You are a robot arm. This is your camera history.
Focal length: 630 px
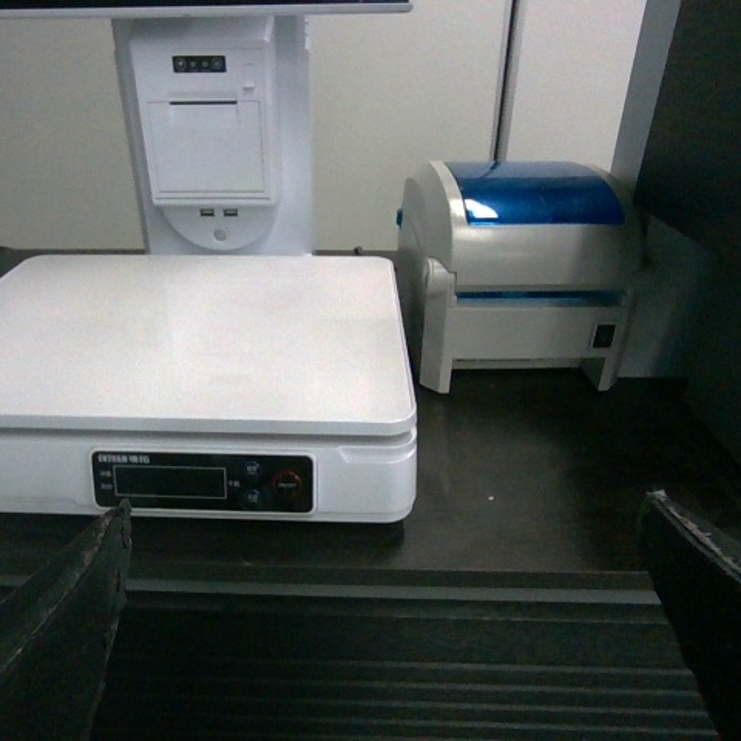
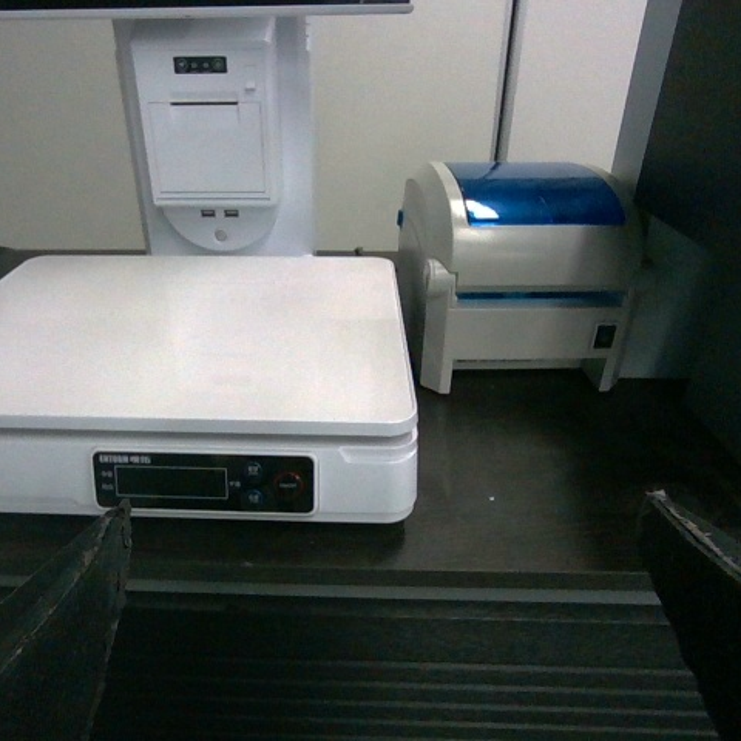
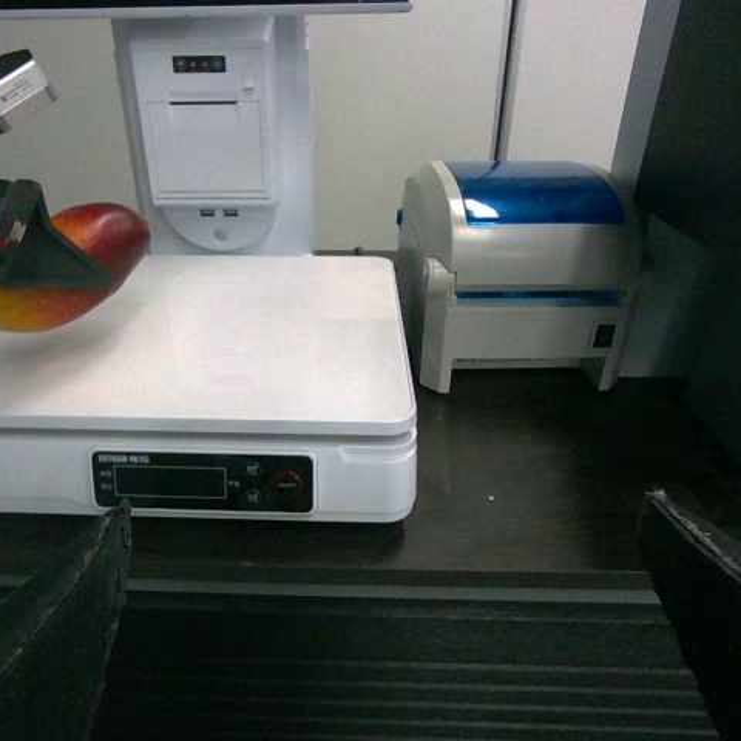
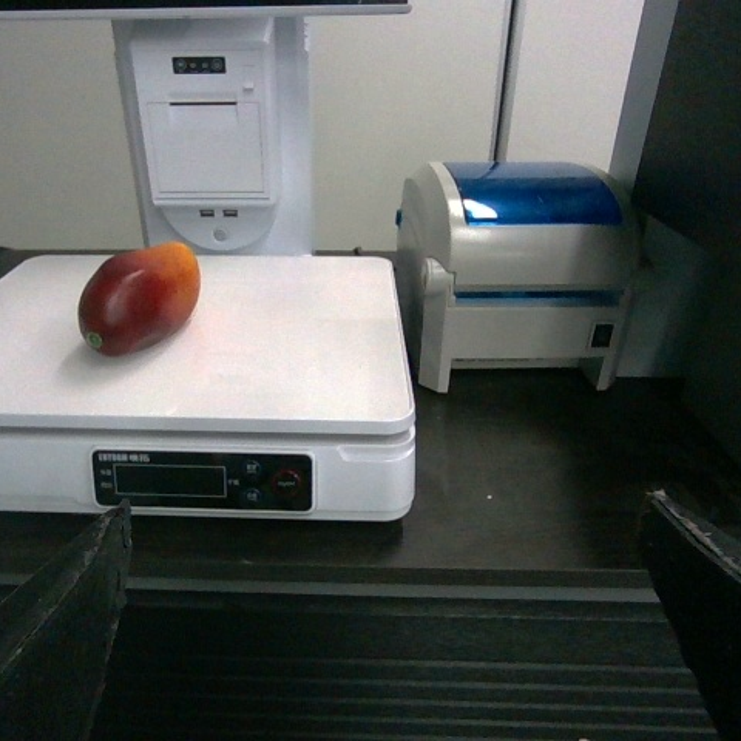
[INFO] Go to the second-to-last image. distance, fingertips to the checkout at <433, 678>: 368 millimeters
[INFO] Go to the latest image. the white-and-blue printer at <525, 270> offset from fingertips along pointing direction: 397 millimeters
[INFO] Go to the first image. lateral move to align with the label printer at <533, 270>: Right: 149 millimeters
